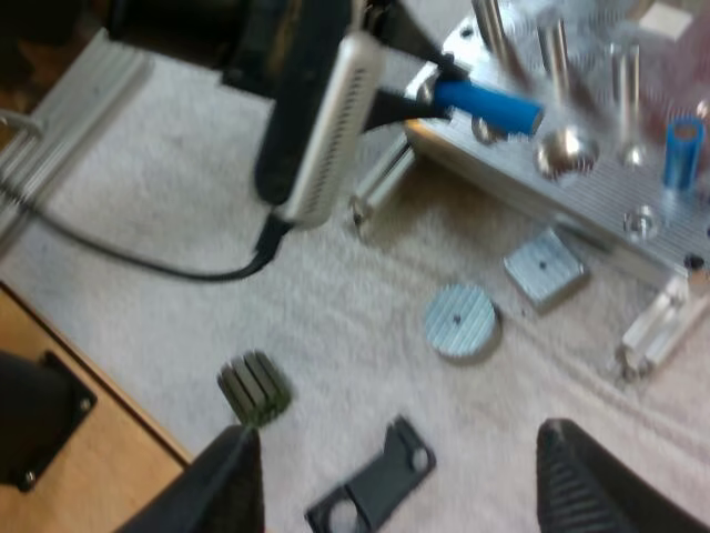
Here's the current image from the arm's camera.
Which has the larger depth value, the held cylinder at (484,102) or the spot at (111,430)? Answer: The spot at (111,430).
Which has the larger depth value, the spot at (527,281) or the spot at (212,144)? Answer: The spot at (212,144).
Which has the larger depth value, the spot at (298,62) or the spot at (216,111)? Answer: The spot at (216,111).
